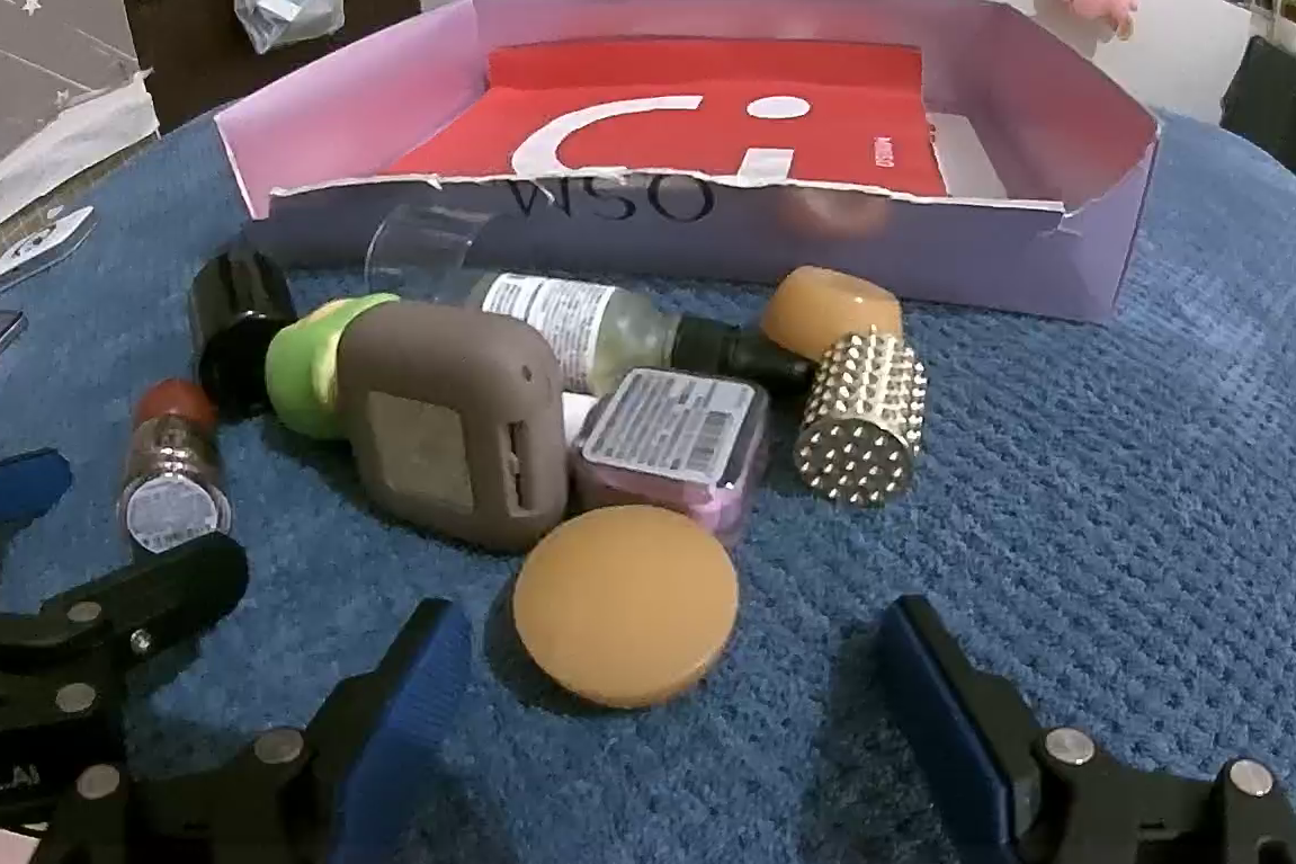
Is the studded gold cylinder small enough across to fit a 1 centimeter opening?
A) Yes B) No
B
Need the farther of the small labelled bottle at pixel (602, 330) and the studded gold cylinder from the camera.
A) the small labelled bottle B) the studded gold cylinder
A
